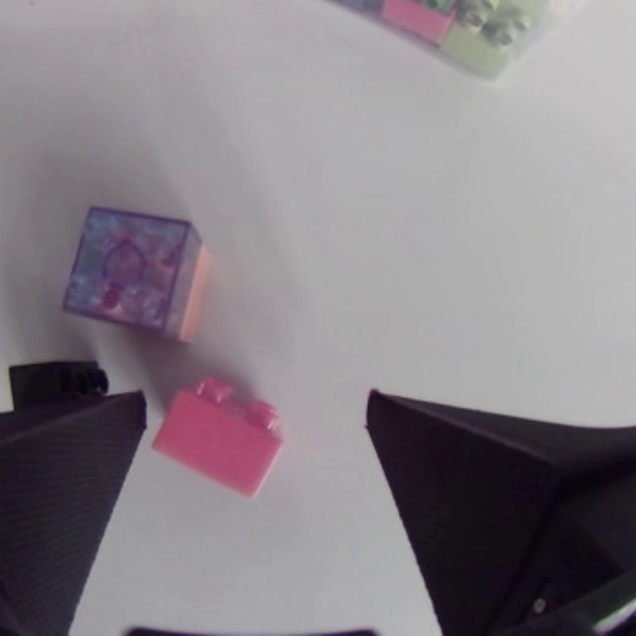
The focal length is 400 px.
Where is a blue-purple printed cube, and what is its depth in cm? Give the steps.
Position in the image: (133, 267)
Opposite edges: (125, 324), (149, 215)
Span in the image = sqrt((149 - 125)^2 + (324 - 215)^2) = 112 px
True span ≈ 3.0 cm
Depth = focal length * true span / span in the image = 400 * 3.0 / 112 = 10.7 cm
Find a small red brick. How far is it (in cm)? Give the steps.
Position in the image: (219, 439)
Opposite edges: (170, 405), (275, 460)
Span in the image = sqrt((275 - 170)^2 + (460 - 405)^2) = 119 px
True span ≈ 3.2 cm
Depth = focal length * true span / span in the image = 400 * 3.2 / 119 = 10.8 cm
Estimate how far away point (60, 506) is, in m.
0.062
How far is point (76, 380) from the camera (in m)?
0.113
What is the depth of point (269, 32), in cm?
15.8
